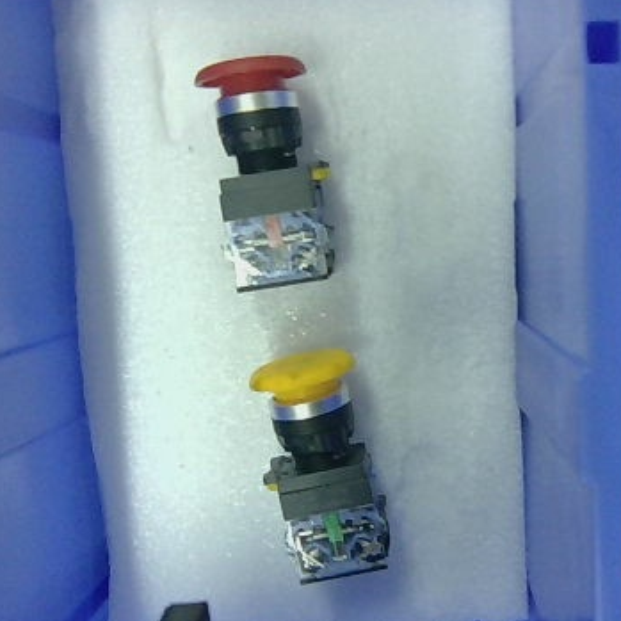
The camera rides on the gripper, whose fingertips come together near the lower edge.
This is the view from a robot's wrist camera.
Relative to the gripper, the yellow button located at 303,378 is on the left.
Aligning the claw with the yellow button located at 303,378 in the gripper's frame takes 4.5 cm to the left and 2.3 cm up.
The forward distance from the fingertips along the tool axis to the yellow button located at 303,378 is 13.5 cm.
